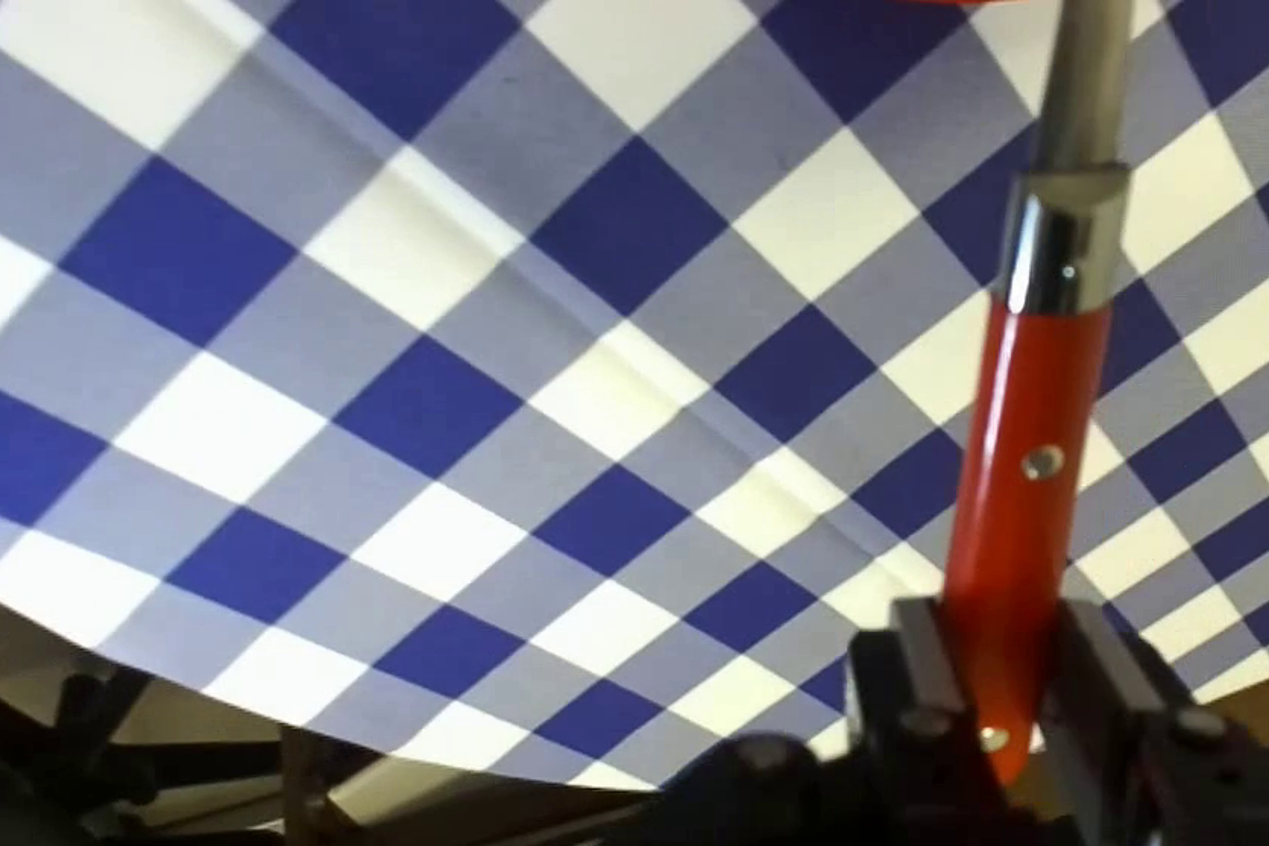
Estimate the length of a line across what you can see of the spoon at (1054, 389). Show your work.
True size ~ 1.5 cm
Edge pixels: (978, 377), (1096, 397)
Size in the image = sqrt((1096 - 978)**2 + (397 - 377)**2) = 120 px
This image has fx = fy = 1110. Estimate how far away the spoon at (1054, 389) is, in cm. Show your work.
Depth = focal length * true size / size in the image = 1110 * 1.5 / 120 = 13.9 cm
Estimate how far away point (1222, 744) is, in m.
0.126
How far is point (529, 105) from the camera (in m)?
0.295
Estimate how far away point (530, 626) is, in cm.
43.8
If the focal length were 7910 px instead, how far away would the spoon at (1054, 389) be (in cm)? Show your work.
Depth = focal length * true size / size in the image = 7910 * 1.5 / 120 = 98.9 cm
